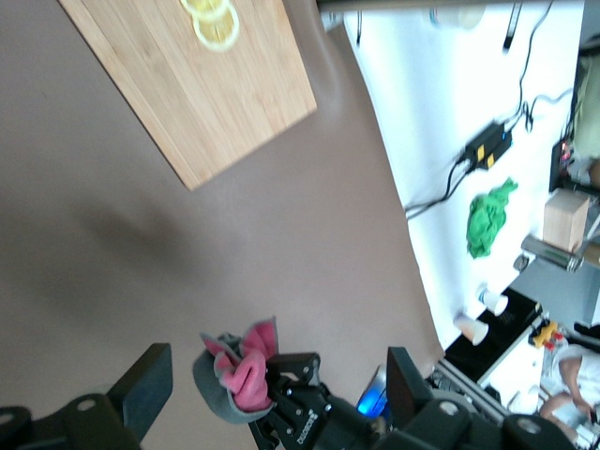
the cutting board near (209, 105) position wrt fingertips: Left: 115 millimetres, up: 198 millimetres and forward: 338 millimetres.
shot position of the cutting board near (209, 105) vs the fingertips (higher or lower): Higher.
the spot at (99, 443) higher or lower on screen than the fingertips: Lower.
